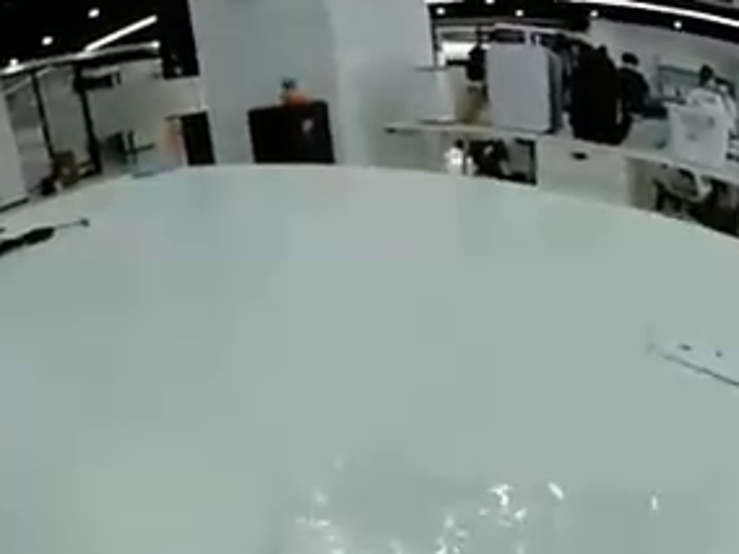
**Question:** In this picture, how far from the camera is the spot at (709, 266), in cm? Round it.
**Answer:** approx. 68 centimeters

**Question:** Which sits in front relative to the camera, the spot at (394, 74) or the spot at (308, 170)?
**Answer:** the spot at (308, 170)

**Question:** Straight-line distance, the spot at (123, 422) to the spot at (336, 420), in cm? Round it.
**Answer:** approx. 15 centimeters

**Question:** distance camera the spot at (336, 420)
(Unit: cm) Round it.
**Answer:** approx. 34 centimeters

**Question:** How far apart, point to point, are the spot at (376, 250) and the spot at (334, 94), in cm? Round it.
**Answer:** approx. 214 centimeters

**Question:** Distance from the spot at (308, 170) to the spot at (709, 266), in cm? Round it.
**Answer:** approx. 93 centimeters

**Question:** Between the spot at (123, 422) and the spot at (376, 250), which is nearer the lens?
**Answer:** the spot at (123, 422)

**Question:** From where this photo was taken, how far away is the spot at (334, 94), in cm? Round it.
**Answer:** approx. 262 centimeters

